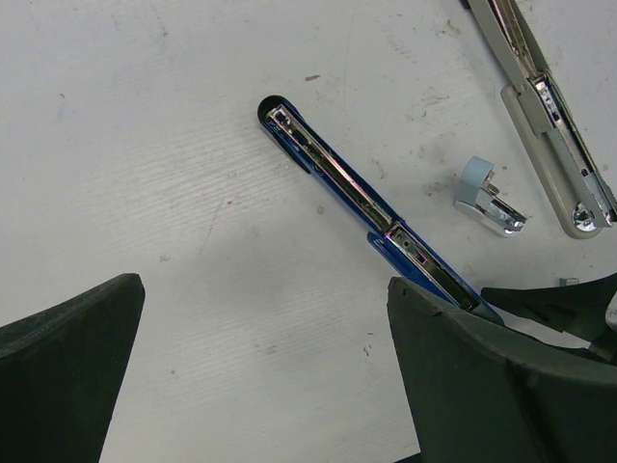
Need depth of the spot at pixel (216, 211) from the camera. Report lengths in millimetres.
345
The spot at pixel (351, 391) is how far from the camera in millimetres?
372
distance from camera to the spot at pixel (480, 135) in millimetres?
373
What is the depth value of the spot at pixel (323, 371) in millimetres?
367
